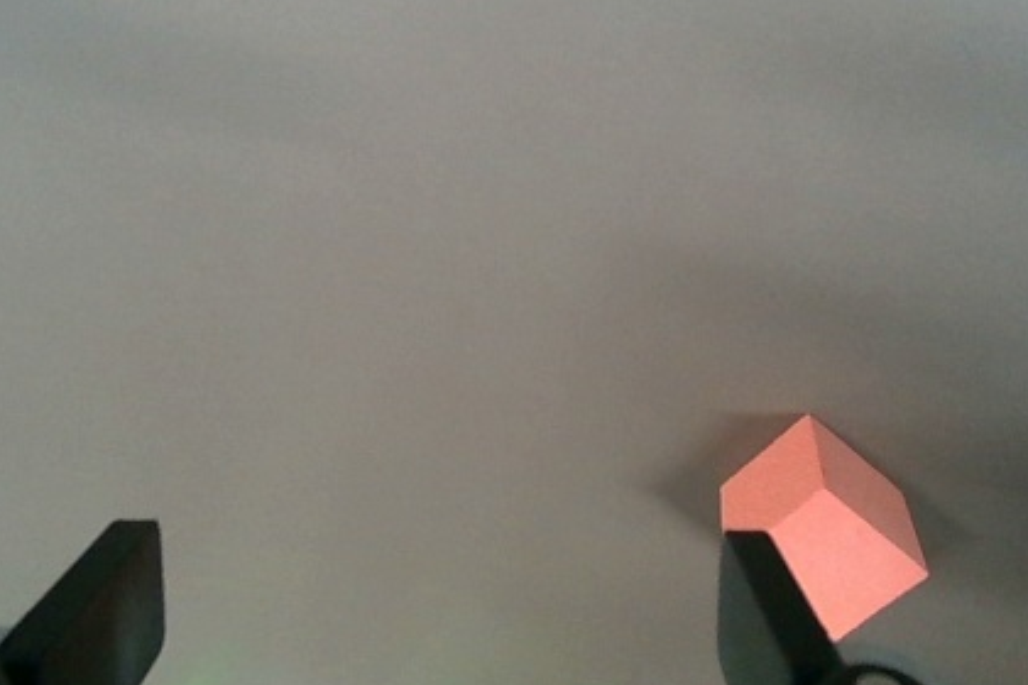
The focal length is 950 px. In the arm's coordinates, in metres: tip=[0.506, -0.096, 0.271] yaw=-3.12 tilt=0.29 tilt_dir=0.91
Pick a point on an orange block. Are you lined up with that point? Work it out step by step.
Orange block: at (840, 524)
Spot straight below the gripper: (591, 167)
Error right in the picture ≈ 0.110 m
Error up in the picture ≈ -0.138 m
Picture right, in the arm's axes = (cos(yaw), sin(yaw)) = (cos(-3.12), sin(-3.12)) = (-1.000, -0.022)
Picture up, in the arm's axes = (-sin(yaw), cos(yaw)) = (0.022, -1.000)
Move = error right * picture right + error up * picture up = 0.110 * (-1.000, -0.022) + (-0.138) * (0.022, -1.000) = (-0.113, 0.136) m
Goal = tip + move = (0.506, -0.096) + (-0.113, 0.136) = (0.393, 0.040) m
Distance to move = sqrt((-0.113)^2 + 0.136^2) = 0.177 m
Lined up (within 0.02 m)? 0.177 >= 0.02, so no
